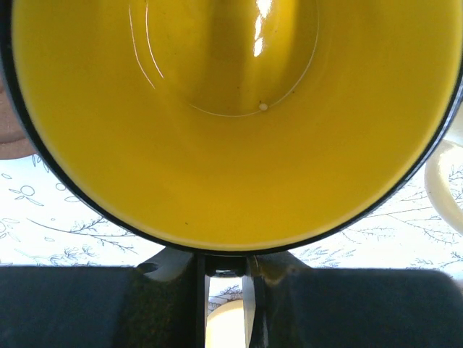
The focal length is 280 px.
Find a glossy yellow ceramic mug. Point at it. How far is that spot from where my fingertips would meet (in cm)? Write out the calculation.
Where the fingertips would meet: at (226, 213), depth ≈ 14.9 cm
Glossy yellow ceramic mug: at (222, 126), depth ≈ 13.1 cm
Forward = object depth − fingertip depth = 13.1 − 14.9 = -1.8 cm
Right of the fingertips ≈ -0.1 cm
Down from the fingertips ≈ -4.2 cm
Total distance = √(forward² + right² + down²) = √((-1.8)² + (-0.1)² + (-4.2)²) = 4.6 cm
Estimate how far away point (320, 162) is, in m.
0.096
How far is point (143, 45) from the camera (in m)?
0.118
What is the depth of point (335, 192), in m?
0.084
